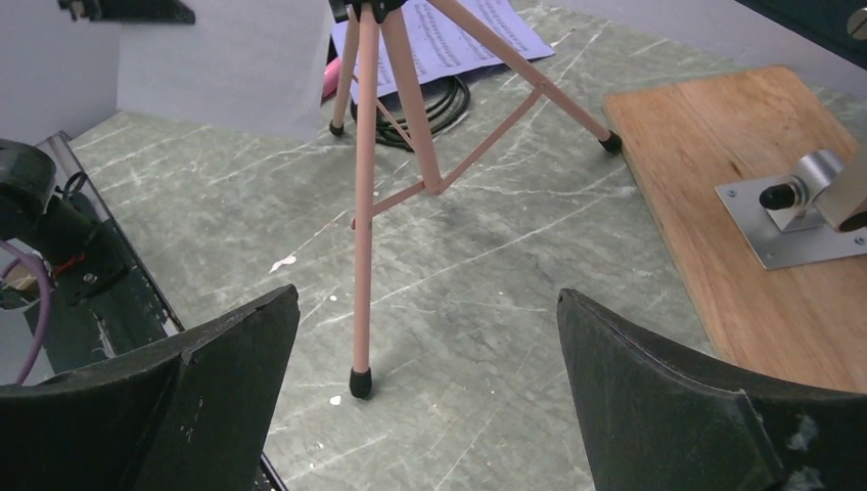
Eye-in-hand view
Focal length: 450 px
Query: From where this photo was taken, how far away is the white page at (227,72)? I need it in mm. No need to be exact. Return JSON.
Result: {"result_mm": 473}
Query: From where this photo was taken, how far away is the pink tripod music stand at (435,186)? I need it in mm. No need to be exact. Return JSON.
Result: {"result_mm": 406}
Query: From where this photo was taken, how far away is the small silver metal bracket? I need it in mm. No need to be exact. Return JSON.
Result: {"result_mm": 391}
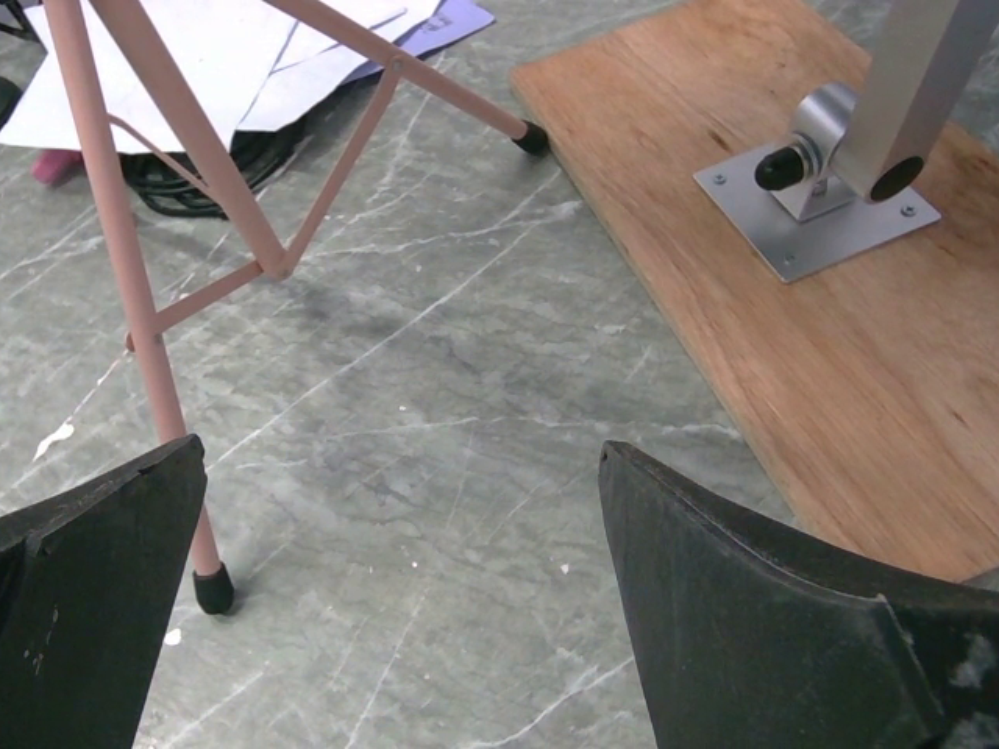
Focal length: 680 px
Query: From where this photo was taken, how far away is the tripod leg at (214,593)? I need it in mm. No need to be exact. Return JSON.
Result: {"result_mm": 361}
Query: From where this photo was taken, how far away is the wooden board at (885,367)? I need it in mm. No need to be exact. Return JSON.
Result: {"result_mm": 351}
